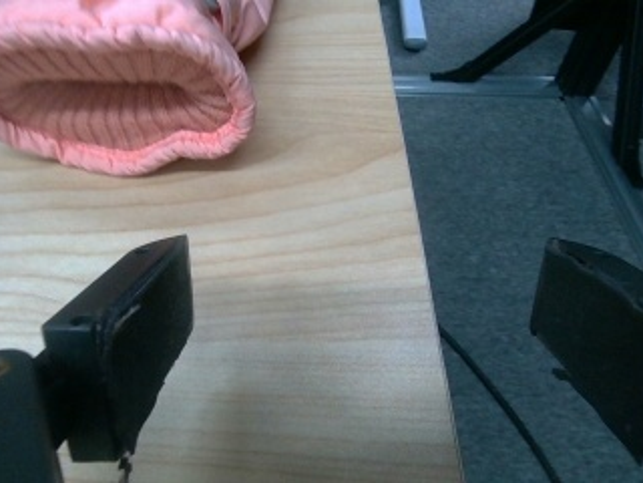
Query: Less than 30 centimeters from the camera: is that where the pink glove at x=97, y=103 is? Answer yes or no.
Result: yes
